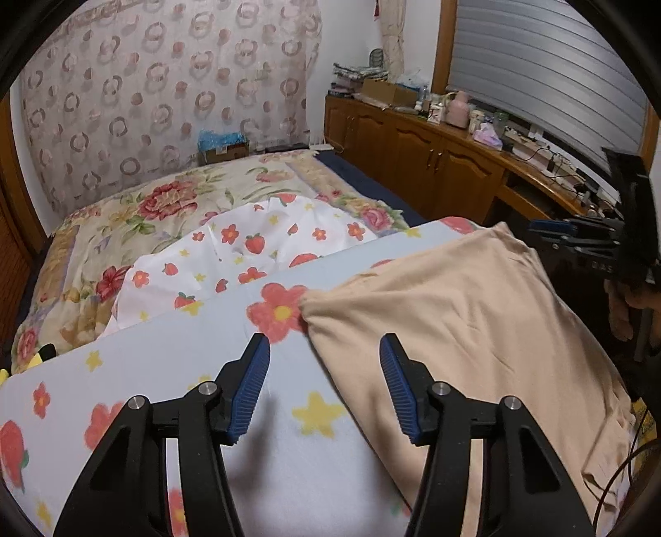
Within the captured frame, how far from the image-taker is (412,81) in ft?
4.320

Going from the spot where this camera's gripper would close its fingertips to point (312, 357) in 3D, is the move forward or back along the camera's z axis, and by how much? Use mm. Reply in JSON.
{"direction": "forward", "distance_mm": 32}

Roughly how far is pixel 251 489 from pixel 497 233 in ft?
1.027

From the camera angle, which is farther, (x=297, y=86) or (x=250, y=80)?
(x=297, y=86)

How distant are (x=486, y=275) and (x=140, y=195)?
3.884 feet

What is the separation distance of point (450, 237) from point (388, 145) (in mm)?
1388

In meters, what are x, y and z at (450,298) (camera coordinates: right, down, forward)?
(0.100, 0.016, 0.183)

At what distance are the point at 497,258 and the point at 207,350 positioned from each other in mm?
269

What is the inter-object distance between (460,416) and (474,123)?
155.0 cm

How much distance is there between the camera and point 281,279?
20.6 centimetres

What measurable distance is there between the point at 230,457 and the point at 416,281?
184mm

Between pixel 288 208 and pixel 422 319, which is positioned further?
pixel 288 208

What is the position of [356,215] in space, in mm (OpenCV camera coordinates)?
(105, -196, 775)

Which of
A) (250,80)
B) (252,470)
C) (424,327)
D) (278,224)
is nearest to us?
(252,470)

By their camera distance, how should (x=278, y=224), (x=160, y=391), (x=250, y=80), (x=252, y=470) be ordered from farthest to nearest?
(x=250, y=80), (x=278, y=224), (x=160, y=391), (x=252, y=470)

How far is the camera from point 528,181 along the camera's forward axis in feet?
2.491

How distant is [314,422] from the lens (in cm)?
13.3

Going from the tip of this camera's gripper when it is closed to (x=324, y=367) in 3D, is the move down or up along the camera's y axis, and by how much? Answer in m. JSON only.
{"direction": "down", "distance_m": 0.023}

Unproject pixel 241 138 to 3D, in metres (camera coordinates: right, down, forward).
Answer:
(-0.554, -0.954, 1.490)

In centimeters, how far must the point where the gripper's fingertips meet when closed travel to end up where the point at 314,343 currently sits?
3.8

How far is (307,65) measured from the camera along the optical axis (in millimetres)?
1402

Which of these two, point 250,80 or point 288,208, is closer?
point 288,208

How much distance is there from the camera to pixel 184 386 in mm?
137

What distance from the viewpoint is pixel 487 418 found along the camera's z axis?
6.1cm

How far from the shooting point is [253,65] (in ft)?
4.047

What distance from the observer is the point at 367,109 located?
139.7 cm

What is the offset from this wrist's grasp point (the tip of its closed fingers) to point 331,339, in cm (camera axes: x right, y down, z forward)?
(0.6, 0.6, 3.6)
